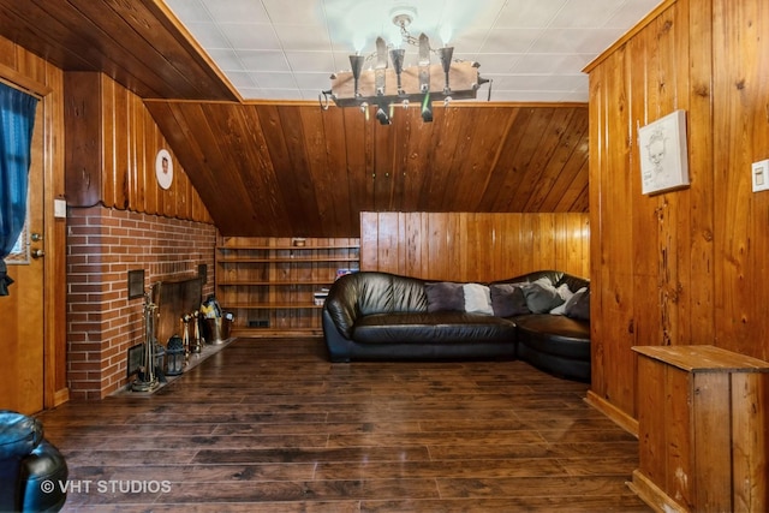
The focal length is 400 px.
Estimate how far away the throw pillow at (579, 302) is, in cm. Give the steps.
Edges: (583, 287), (583, 320)
Actual size ≈ 34.1 cm
Size in the image = 320 − 287 = 33 px
Distance = focal length × actual size / size in the image = 400 × 34.1 / 33 = 413.3 cm
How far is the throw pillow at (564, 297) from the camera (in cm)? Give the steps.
Edges: (566, 283), (551, 314)
Actual size ≈ 39.0 cm
Size in the image = √((566 − 551)² + (314 − 283)²) = 34 px
Distance = focal length × actual size / size in the image = 400 × 39.0 / 34 = 458.8 cm
